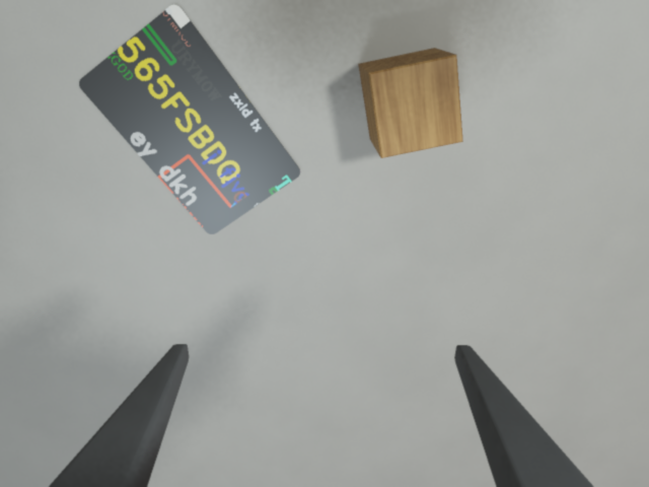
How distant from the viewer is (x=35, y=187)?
22.9 centimetres

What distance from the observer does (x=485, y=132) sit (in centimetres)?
23.0

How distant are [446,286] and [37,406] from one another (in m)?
0.232

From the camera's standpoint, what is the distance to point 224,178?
0.759ft

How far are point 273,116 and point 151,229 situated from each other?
0.079 meters

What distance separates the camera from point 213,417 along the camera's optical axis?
29.2cm

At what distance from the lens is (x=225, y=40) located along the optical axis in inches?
8.17

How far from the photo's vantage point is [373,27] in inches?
8.23

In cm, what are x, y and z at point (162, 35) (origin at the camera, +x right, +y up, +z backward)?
(-6.5, 8.3, -20.5)

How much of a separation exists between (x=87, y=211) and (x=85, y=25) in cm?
8.0

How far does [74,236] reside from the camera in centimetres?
24.0

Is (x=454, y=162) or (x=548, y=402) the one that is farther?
(x=548, y=402)

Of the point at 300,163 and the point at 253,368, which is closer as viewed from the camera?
the point at 300,163

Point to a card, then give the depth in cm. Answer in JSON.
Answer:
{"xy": [190, 121], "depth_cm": 22.0}

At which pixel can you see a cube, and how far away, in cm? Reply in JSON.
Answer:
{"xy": [412, 101], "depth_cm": 19.0}

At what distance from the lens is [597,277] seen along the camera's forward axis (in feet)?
0.876

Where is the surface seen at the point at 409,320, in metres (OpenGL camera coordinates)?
(0.045, -0.041, -0.271)

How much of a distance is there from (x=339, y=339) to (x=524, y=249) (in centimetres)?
10.6

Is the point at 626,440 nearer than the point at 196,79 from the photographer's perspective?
No
